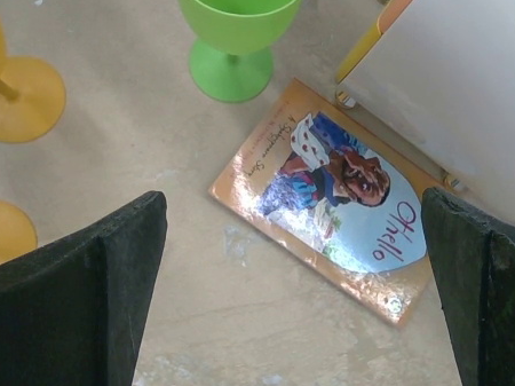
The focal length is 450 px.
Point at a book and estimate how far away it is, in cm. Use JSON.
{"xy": [311, 179], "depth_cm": 39.1}
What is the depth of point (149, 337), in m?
0.352
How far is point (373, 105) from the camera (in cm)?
31.7
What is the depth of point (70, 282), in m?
0.088
